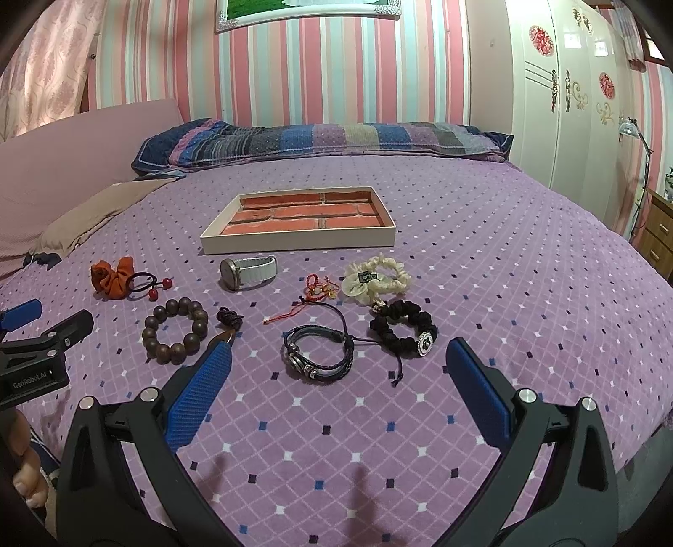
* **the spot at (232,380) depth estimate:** 21.5cm.
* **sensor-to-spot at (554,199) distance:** 68.1cm.
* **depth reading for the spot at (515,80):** 90.4cm.
